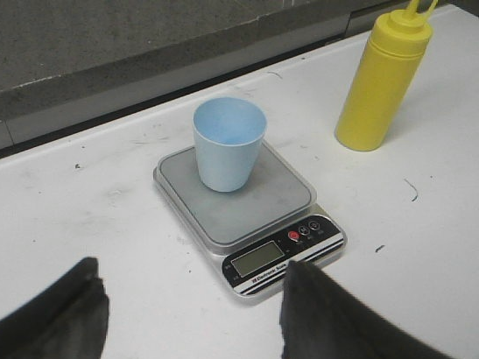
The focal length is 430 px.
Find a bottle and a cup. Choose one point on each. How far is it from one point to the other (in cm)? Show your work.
Bottle: pixel (402, 32), depth ≈ 46.0 cm
Cup: pixel (228, 124), depth ≈ 46.1 cm
Difference across the image ≈ 20.7 cm
Depth difference = 46.1 − 46.0 = 0.1 cm
Distance = √(difference across the image² + depth difference²) = √(20.7² + 0.1²) = 20.7 cm
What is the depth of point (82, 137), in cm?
57.8
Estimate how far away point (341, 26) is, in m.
0.758
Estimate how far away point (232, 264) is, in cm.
42.9
